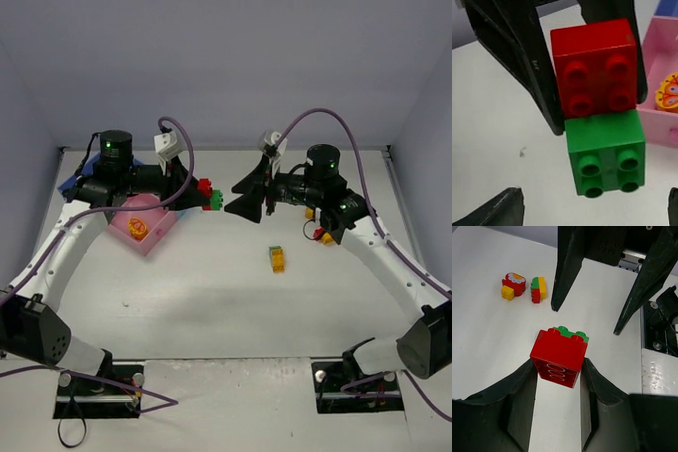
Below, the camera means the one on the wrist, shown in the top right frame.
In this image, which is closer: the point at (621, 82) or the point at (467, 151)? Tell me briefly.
The point at (621, 82) is closer to the camera.
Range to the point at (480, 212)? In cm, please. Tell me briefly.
Roughly 11.6 cm from the viewpoint.
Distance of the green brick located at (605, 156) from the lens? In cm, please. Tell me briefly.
I'd say 15.6 cm.
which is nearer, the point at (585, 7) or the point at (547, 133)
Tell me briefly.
The point at (585, 7) is the nearer one.
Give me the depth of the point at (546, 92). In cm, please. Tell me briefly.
Estimated at 16.9 cm.
